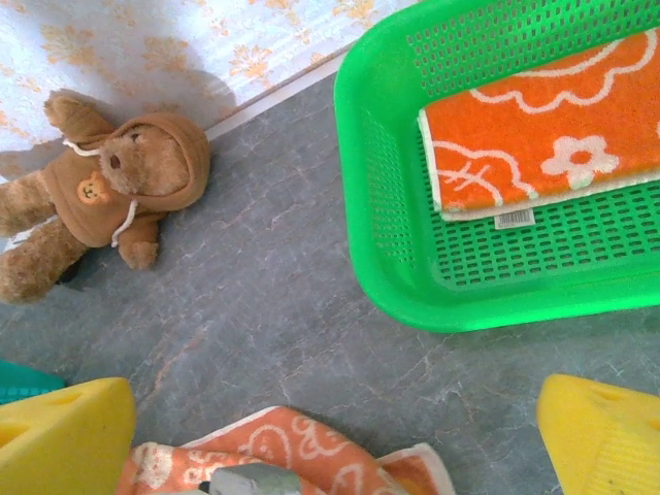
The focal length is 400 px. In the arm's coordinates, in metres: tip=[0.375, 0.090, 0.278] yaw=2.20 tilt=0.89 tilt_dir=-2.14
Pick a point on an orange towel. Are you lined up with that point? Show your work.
Orange towel: at (567, 129)
Spot straight below the gripper: (473, 394)
Offset right in the image ~ 0.101 m
Offset up in the image ~ 0.200 m
Image right, in the arm's axes = (cos(yaw), sin(yaw)) = (cos(2.20), sin(2.20)) = (-0.589, 0.808)
Image up, in the arm's axes = (-sin(yaw), cos(yaw)) = (-0.808, -0.589)
Move = offset right * image right + offset up * image up = 0.101 * (-0.589, 0.808) + 0.200 * (-0.808, -0.589) = (-0.221, -0.036) m
Goal = tip + move = (0.375, 0.090) + (-0.221, -0.036) = (0.154, 0.054) m
Length of the move = sqrt((-0.221)**2 + (-0.036)**2) = 0.224 m
Lined up (within 0.02 m)? 0.224 >= 0.02, so no
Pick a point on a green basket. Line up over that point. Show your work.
Green basket: at (466, 275)
Spot straight below the gripper: (473, 394)
Offset right in the image ~ 0.007 m
Offset up in the image ~ 0.094 m
Image right, in the arm's axes = (cos(yaw), sin(yaw)) = (cos(2.20), sin(2.20)) = (-0.589, 0.808)
Image up, in the arm's axes = (-sin(yaw), cos(yaw)) = (-0.808, -0.589)
Move = offset right * image right + offset up * image up = 0.007 * (-0.589, 0.808) + 0.094 * (-0.808, -0.589) = (-0.080, -0.050) m
Goal = tip + move = (0.375, 0.090) + (-0.080, -0.050) = (0.295, 0.040) m
Length of the move = sqrt((-0.080)**2 + (-0.050)**2) = 0.094 m
Already lined up (within 0.02 m)? 0.094 >= 0.02, so no
